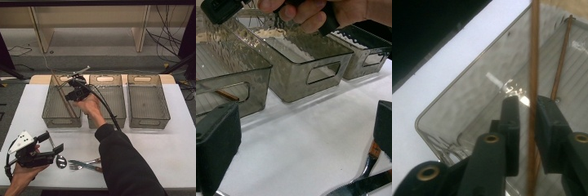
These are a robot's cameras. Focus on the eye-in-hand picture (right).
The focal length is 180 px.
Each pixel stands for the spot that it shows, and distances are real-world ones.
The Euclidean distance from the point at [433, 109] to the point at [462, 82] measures 1.6 in.
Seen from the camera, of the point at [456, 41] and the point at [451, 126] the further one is the point at [456, 41].
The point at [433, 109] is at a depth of 7.7 in.
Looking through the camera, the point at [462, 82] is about 8.0 in away.
